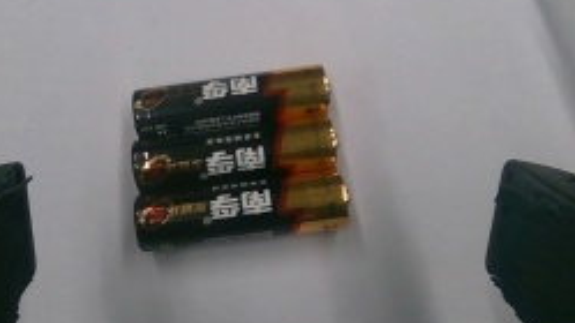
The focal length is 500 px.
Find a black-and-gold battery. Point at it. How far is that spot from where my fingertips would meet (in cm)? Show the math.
Where the fingertips would meet: pixel (256, 179), depth ≈ 11.2 cm
Black-and-gold battery: pixel (287, 148), depth ≈ 11.8 cm
Ahead = object depth − fingertip depth = 11.8 − 11.2 = 0.6 cm
Right of the fingertips ≈ 0.8 cm
Down from the fingertips ≈ -0.7 cm
Straight-line distance = √(ahead² + right² + down²) = √(0.6² + 0.8² + (-0.7)²) = 1.2 cm
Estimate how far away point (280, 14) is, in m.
0.148
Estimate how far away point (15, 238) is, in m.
0.081
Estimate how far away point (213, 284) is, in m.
0.122
